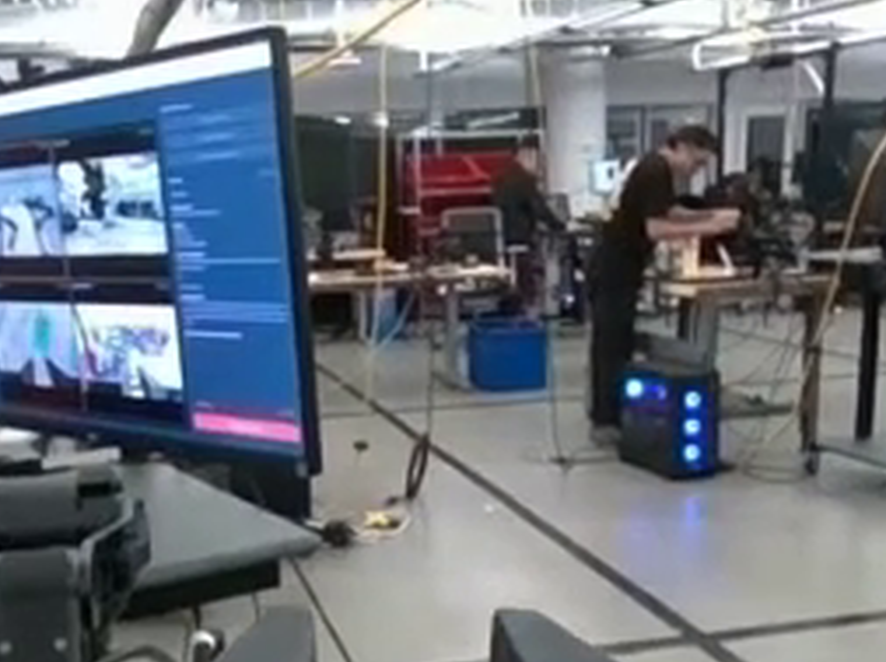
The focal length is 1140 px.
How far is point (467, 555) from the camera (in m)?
4.242
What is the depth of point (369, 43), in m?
5.418
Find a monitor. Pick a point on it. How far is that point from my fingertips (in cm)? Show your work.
Where the fingertips would meet: at (403, 651), depth ≈ 10.9 cm
Monitor: at (103, 176), depth ≈ 123.0 cm
Ahead = object depth - fingertip depth = 123.0 - 10.9 = 112.1 cm
Right of the fingertips ≈ -21.7 cm
Down from the fingertips ≈ -32.4 cm
Distance = √(ahead² + right² + down²) = √(112.1² + (-21.7)² + (-32.4)²) = 118.7 cm
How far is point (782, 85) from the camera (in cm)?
544.3
